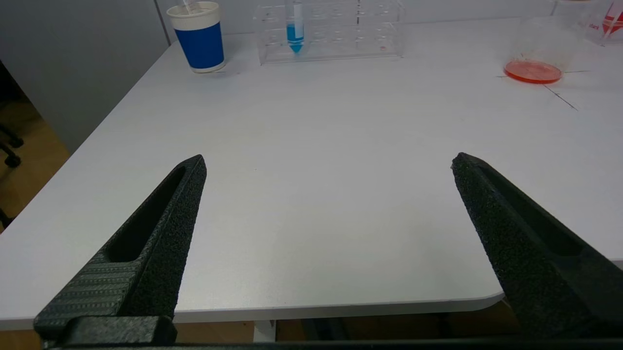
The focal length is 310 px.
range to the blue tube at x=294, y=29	0.51 meters.
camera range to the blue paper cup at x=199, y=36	0.48 meters.
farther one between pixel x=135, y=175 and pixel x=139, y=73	Pixel x=139, y=73.
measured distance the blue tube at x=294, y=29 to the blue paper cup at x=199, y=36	0.15 meters.
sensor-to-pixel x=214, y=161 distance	0.34 meters.
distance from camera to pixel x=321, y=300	0.22 meters.
